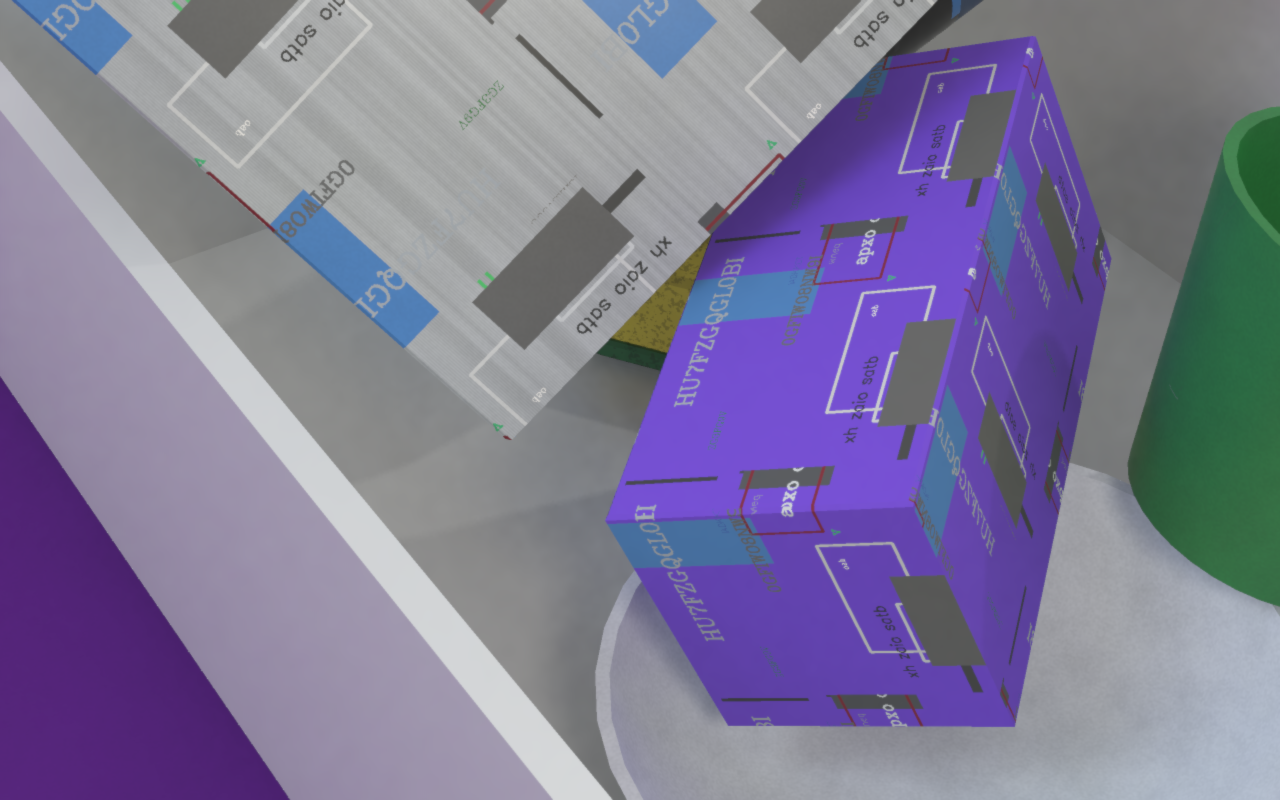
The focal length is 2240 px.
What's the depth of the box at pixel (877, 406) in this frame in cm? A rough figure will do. 42 cm
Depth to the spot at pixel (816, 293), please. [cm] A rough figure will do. 45 cm
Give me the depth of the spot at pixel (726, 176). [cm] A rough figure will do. 46 cm
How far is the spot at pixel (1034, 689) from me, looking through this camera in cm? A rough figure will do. 51 cm
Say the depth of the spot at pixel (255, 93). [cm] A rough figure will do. 44 cm
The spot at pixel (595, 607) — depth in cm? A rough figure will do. 54 cm
